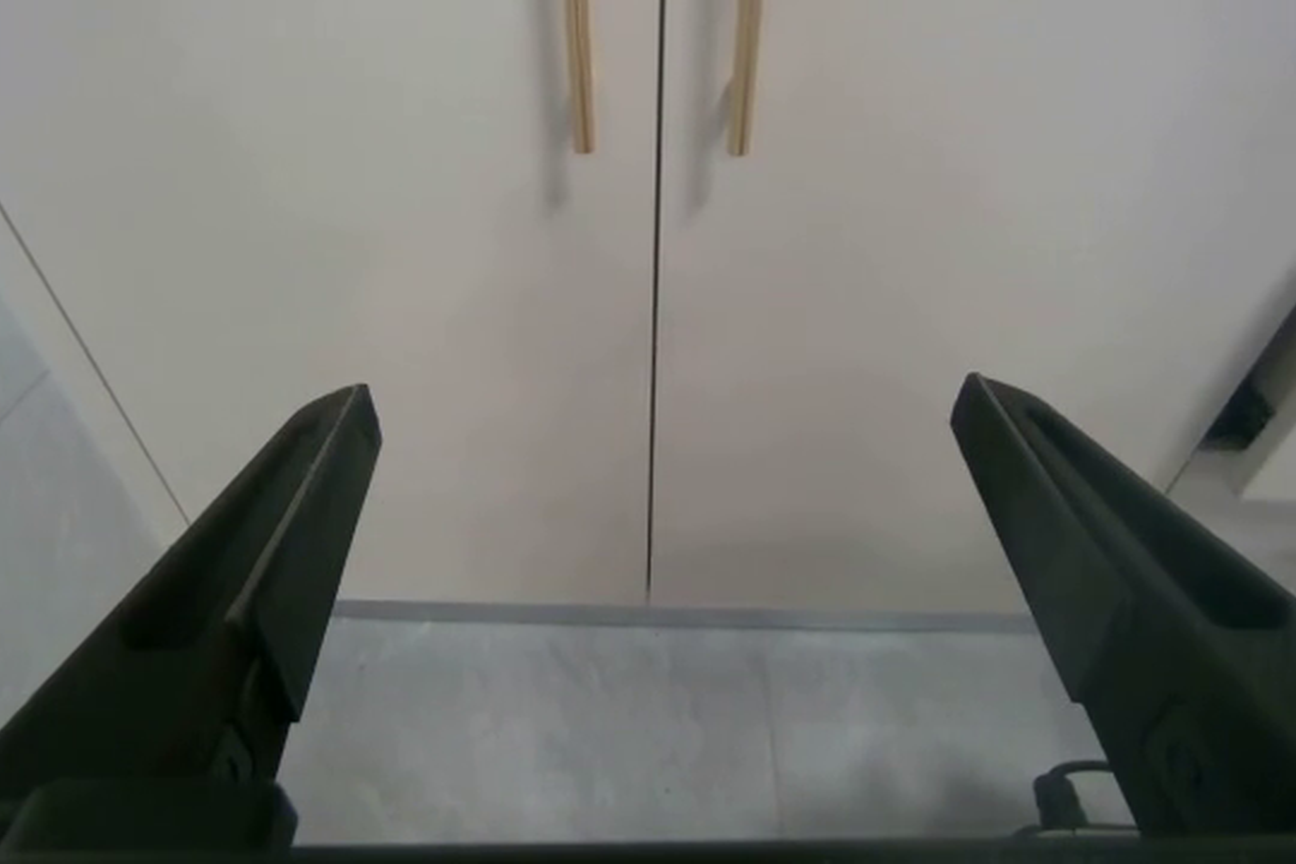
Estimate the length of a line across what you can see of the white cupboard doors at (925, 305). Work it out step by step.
Real size ≈ 37.8 cm
Endpoints: (661, 305), (1289, 305)
Size in the image = 1289 - 661 = 628 px
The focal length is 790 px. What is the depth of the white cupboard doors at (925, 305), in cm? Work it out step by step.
Distance = focal length × real size / size in the image = 790 × 37.8 / 628 = 47.6 cm
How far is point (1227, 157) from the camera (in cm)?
40.2
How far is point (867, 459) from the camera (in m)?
0.56
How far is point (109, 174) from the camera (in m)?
0.42
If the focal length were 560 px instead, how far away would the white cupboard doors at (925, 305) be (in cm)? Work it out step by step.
Distance = focal length × real size / size in the image = 560 × 37.8 / 628 = 33.7 cm
